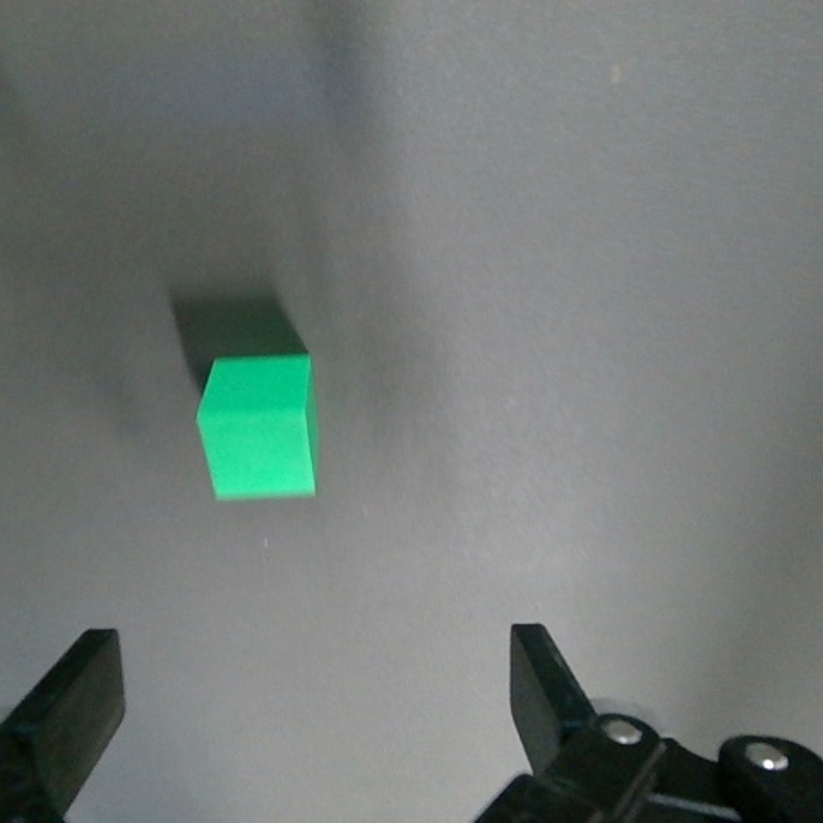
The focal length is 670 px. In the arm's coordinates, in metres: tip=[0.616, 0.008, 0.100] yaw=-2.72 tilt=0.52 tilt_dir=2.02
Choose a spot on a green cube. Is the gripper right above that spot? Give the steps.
Green cube: pixel (256, 427)
Spot straight below the gripper: (326, 428)
Gap right in the image: about -0.020 m
Gap up in the image: about 0.023 m
Image right, in the arm's axes = (cos(yaw), sin(yaw)) = (cos(-2.72), sin(-2.72)) = (-0.912, -0.409)
Image up, in the arm's axes = (-sin(yaw), cos(yaw)) = (0.409, -0.912)
Move = gap right * image right + gap up * image up = -0.020 * (-0.912, -0.409) + 0.023 * (0.409, -0.912) = (0.028, -0.013) m
Target = tip + move = (0.616, 0.008) + (0.028, -0.013) = (0.644, -0.005) m
Distance to move = sqrt(0.028^2 + (-0.013)^2) = 0.031 m
Lined up (within 0.02 m)? 0.031 >= 0.02, so no
